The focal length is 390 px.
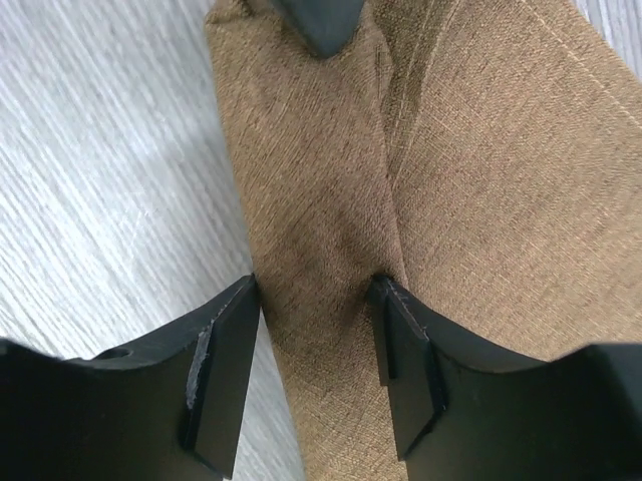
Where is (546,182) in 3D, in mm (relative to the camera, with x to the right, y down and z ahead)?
(94, -24, 164)

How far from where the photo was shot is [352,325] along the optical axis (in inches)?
5.93

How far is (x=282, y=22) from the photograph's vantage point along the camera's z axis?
0.12 metres

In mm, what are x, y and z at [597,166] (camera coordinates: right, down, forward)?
(118, -31, 166)

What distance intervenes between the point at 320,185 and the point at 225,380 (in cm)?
7.0

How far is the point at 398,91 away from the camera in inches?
5.61

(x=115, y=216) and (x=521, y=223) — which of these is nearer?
(x=115, y=216)

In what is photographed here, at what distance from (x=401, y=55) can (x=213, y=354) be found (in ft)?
0.39

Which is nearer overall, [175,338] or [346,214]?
[175,338]

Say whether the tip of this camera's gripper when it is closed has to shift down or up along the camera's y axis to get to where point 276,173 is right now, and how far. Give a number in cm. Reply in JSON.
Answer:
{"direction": "up", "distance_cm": 4.0}

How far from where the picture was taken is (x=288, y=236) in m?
0.14

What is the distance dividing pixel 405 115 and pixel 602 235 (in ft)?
0.36

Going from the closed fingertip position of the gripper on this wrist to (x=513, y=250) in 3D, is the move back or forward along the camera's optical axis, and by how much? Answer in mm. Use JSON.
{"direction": "forward", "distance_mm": 20}

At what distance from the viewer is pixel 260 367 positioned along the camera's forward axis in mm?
163

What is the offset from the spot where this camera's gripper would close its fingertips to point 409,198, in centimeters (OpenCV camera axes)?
(3.7, -3.4, 0.5)

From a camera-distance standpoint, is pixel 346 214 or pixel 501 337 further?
pixel 501 337

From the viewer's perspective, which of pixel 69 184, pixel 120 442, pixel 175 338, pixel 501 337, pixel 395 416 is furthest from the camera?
pixel 501 337

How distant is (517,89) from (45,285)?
0.624 ft

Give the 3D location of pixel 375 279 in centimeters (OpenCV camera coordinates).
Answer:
(1.9, 1.4, 14.3)

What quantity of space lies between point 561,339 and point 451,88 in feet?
0.43

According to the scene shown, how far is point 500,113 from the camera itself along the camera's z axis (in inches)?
5.99

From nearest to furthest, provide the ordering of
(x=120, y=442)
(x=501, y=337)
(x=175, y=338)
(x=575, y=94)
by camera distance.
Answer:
1. (x=120, y=442)
2. (x=175, y=338)
3. (x=575, y=94)
4. (x=501, y=337)

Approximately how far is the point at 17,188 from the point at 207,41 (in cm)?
8.0

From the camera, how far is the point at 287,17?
4.12 inches

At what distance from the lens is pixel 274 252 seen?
0.458ft

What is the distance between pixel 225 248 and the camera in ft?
0.48

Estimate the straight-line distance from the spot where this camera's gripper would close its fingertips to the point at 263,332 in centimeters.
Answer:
3.1
